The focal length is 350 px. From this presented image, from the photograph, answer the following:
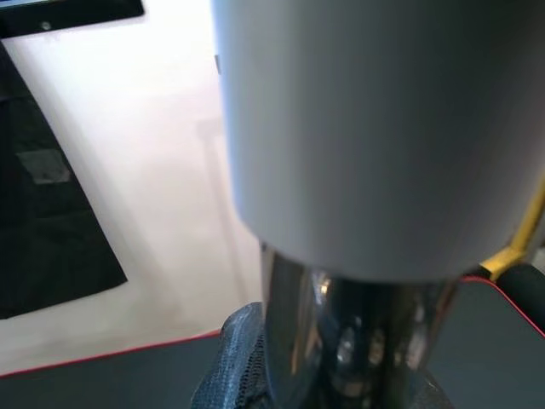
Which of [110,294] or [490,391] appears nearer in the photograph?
[490,391]

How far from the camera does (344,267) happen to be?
53 mm

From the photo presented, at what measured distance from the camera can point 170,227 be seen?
766 millimetres

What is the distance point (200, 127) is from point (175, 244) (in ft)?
1.018

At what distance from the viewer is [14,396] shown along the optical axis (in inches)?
13.54

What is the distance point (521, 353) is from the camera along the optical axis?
310mm

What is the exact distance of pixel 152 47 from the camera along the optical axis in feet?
1.692

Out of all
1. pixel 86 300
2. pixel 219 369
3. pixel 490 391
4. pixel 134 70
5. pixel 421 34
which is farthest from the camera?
pixel 86 300

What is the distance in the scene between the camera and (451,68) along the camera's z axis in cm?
4.3

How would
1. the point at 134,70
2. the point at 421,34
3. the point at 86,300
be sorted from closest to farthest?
1. the point at 421,34
2. the point at 134,70
3. the point at 86,300

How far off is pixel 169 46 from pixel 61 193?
31.2cm

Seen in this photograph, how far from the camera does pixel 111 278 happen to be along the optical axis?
741 millimetres

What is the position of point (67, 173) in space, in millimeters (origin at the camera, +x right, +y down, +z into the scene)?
(-343, -47, 562)

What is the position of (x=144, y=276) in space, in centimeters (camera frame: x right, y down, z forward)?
(-31.2, 18.0, 81.6)

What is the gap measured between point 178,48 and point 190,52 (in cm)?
1.9

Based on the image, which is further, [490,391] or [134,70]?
[134,70]

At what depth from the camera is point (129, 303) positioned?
2.791 feet

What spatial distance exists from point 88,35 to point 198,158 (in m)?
0.269

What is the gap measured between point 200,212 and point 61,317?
42.0 cm

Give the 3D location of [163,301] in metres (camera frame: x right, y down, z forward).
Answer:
(-0.288, 0.261, 0.888)

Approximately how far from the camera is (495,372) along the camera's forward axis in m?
0.301

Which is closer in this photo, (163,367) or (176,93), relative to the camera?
(163,367)

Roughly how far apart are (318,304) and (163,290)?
889mm
